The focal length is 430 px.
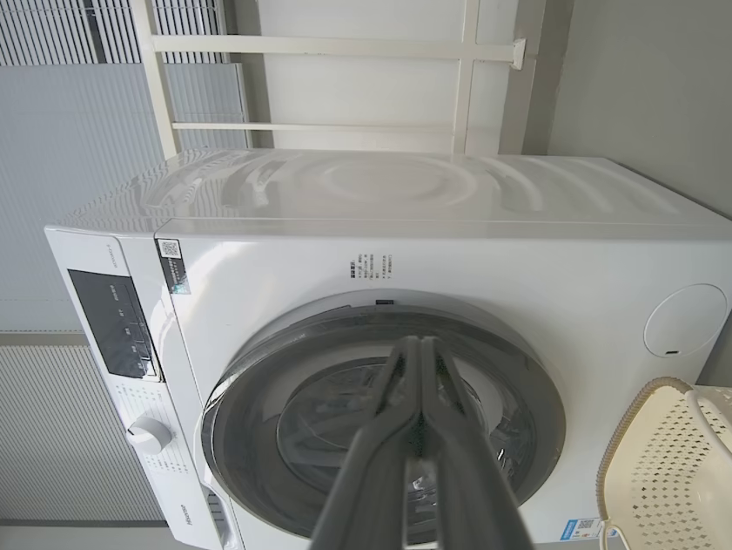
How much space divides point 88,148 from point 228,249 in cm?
105.8

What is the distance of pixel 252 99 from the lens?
1.164m

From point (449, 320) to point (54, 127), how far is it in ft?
4.260

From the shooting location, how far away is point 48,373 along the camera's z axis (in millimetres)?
1649

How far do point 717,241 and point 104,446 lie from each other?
2163 millimetres

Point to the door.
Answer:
(260, 438)

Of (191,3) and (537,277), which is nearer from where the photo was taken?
(537,277)

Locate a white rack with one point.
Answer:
(373, 50)

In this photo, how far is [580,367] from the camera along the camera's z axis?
0.515 metres

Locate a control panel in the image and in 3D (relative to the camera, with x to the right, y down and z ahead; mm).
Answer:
[113, 324], at (-287, 57, 510)

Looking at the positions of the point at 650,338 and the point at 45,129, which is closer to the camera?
the point at 650,338

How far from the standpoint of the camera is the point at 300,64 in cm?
112.3

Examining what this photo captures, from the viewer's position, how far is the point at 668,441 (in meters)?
0.520

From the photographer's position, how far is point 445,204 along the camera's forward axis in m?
0.524

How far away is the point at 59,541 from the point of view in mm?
2106

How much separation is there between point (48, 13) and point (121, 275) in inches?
40.53

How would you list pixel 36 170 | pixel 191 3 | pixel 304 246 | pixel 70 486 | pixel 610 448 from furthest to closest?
pixel 70 486 → pixel 36 170 → pixel 191 3 → pixel 610 448 → pixel 304 246

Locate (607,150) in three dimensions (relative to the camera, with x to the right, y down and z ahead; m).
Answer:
(0.480, -0.249, 0.804)

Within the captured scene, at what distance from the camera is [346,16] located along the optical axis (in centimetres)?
108.4

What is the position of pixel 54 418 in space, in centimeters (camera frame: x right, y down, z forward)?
(-123.0, 57.0, 175.7)
